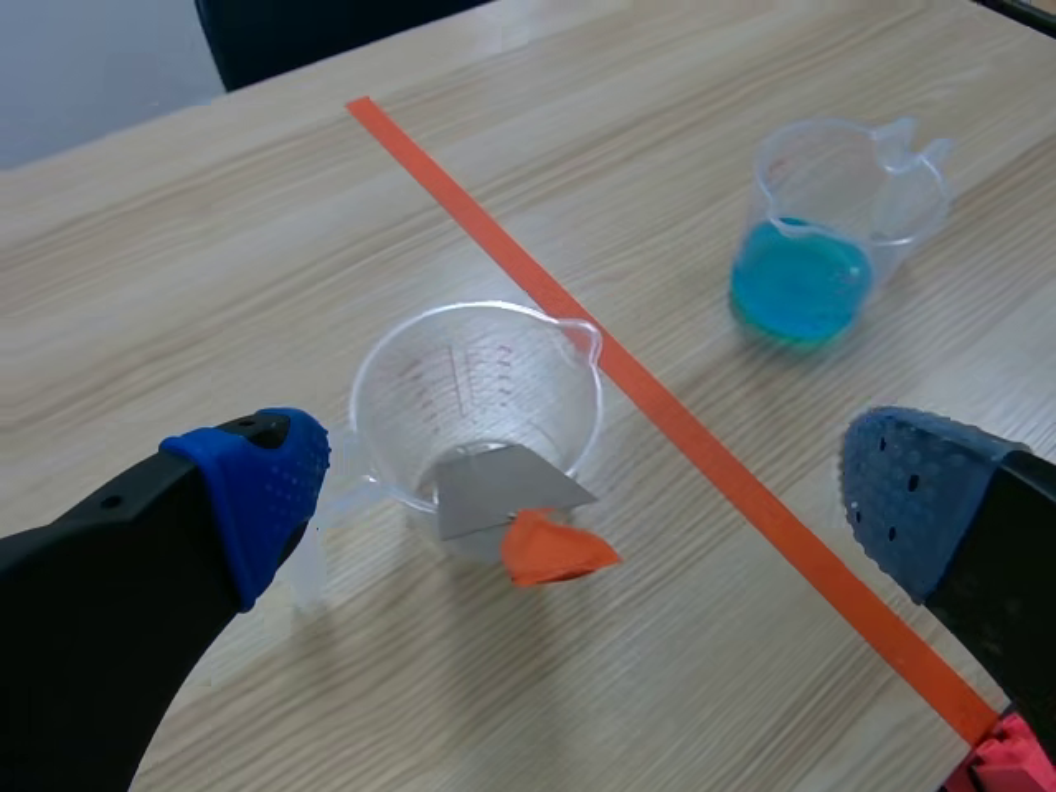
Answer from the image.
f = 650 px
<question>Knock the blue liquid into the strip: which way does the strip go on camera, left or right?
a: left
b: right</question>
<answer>b</answer>
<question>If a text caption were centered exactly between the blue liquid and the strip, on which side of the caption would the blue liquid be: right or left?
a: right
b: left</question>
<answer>b</answer>
